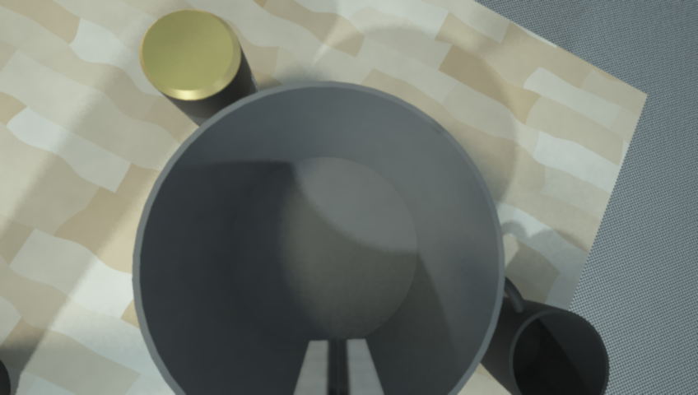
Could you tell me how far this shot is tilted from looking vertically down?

9 degrees

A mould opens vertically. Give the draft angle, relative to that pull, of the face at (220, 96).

0 degrees

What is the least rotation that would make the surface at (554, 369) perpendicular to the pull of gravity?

86 degrees

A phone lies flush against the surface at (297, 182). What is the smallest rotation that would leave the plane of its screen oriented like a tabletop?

0 degrees

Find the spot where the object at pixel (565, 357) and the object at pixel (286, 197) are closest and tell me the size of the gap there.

4.4 cm

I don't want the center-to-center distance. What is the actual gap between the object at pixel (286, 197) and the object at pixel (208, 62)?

1.7 cm

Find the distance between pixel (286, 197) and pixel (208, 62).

14.5 cm

